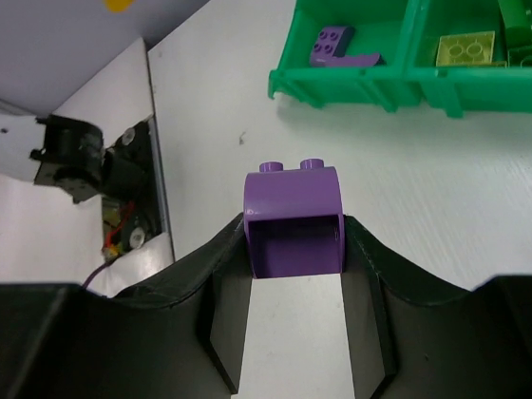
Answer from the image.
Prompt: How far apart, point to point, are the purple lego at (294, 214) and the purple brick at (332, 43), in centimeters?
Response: 34.2 centimeters

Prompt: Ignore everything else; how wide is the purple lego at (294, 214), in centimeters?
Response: 3.2 centimeters

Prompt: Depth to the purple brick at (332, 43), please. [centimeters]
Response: 42.2 centimeters

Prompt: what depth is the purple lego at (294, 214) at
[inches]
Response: 4.8 inches

